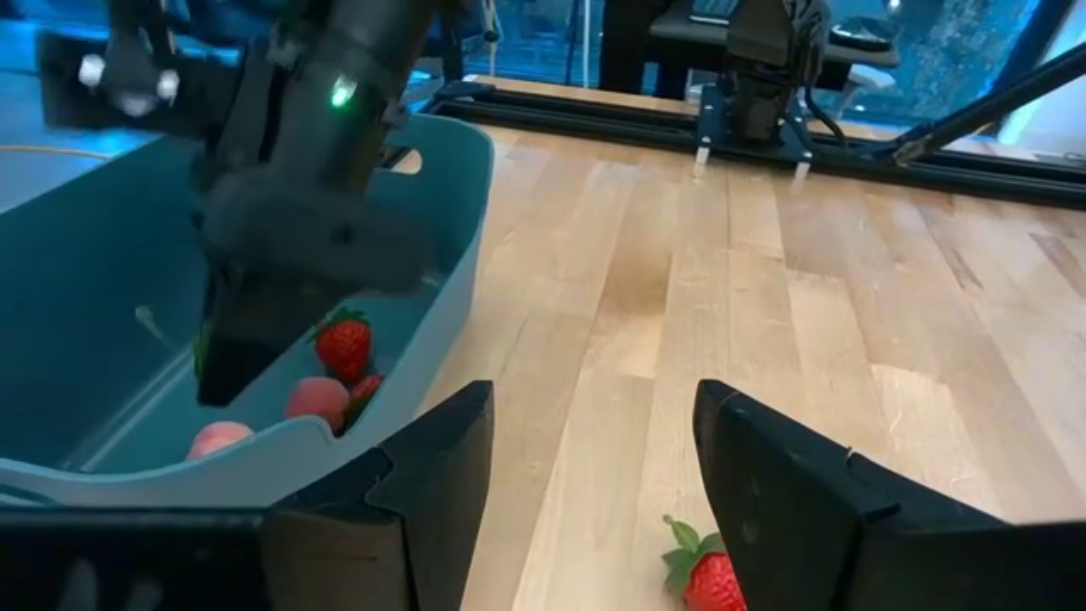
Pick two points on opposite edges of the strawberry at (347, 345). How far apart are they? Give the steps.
Actual size ≈ 3.4 cm
Opposite edges: (324, 363), (370, 329)
Apparent size = √((370 − 324)² + (363 − 329)²) = 57 px
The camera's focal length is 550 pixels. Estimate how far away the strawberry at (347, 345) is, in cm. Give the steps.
Distance = focal length × actual size ÷ apparent size = 550 × 3.4 ÷ 57 = 32.8 cm
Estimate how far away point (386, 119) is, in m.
0.22
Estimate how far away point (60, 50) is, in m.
0.17
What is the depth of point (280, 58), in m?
0.20
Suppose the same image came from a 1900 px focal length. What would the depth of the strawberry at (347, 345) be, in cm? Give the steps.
Distance = focal length × actual size ÷ apparent size = 1900 × 3.4 ÷ 57 = 113.3 cm
